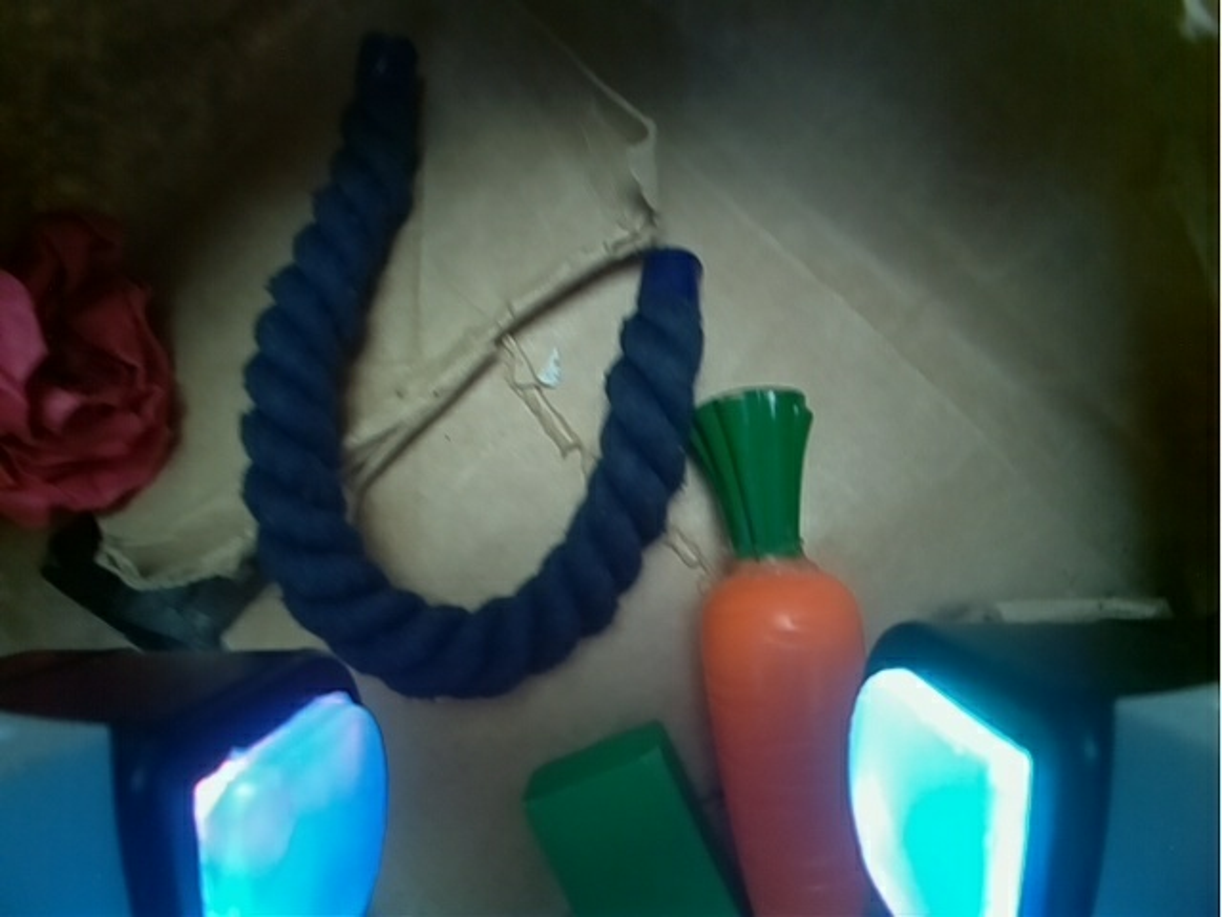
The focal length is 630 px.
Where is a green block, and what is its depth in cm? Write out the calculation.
Pixel: (613, 810)
Endpoints: (559, 880), (699, 814)
Span in pixels = √((699 - 559)² + (880 - 814)²) = 155 px
Physical span ≈ 3.0 cm
Distance from the camera = focal length × physical span / span in pixels = 630 × 3.0 / 155 = 12.2 cm
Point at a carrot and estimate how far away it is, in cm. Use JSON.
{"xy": [783, 644], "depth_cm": 10.6}
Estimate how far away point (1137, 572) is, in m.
0.123
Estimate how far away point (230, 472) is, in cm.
13.6
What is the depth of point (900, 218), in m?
0.128
